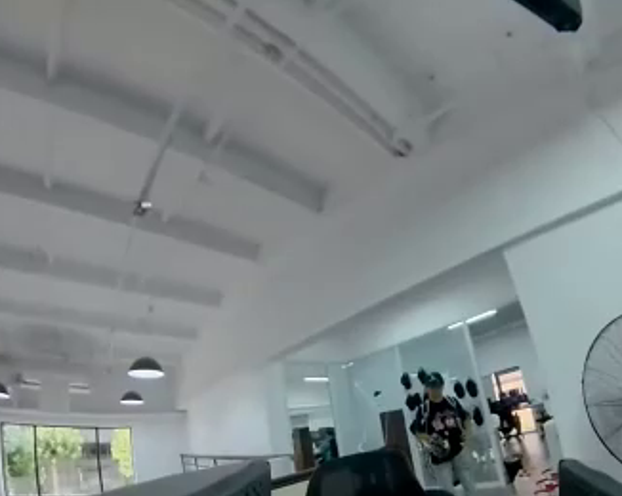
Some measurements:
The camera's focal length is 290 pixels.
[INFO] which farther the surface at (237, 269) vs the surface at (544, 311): surface at (237, 269)
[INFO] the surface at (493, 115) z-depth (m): 2.02
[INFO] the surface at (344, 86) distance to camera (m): 2.13
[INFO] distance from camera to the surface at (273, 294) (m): 3.88
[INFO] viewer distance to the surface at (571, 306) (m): 1.15
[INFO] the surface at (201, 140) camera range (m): 2.80
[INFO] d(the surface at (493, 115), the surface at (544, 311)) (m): 1.67
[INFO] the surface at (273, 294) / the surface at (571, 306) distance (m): 3.36
